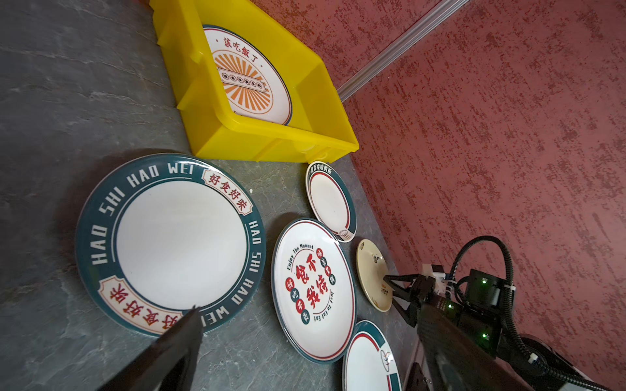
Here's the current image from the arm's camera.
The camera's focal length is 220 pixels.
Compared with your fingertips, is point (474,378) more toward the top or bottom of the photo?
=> bottom
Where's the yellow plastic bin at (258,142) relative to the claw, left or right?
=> left
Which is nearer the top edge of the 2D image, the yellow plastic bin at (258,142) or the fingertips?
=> the yellow plastic bin at (258,142)
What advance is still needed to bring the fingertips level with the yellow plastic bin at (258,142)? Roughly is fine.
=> 24 centimetres
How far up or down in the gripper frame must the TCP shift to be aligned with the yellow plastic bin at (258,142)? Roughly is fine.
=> up 1 centimetre
